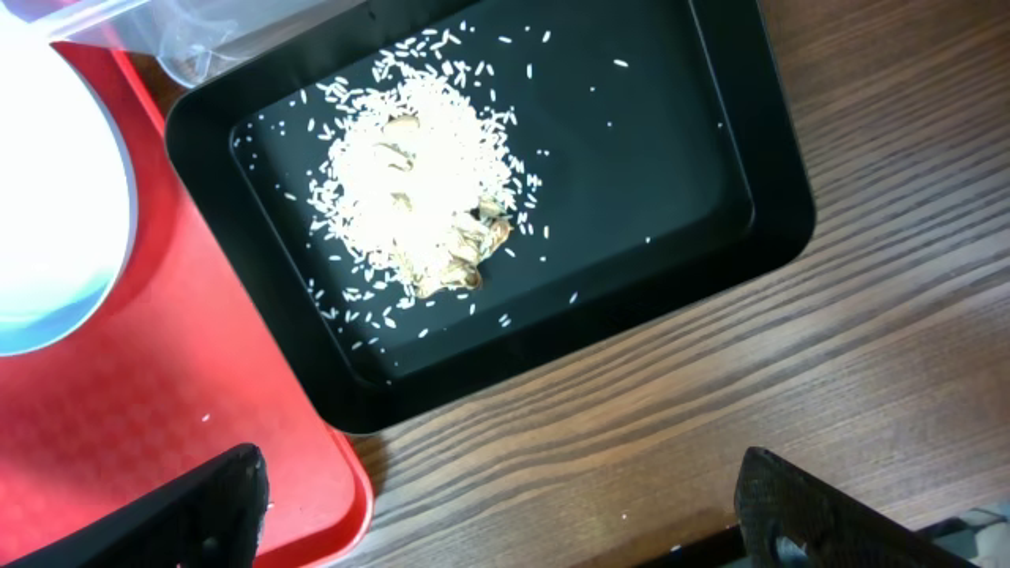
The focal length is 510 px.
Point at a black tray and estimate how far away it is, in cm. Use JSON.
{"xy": [674, 204], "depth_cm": 27.7}
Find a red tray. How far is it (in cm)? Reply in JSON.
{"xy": [166, 385], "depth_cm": 30.2}
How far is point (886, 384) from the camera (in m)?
0.306
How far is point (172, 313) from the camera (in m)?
0.291
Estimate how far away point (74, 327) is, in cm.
27.2
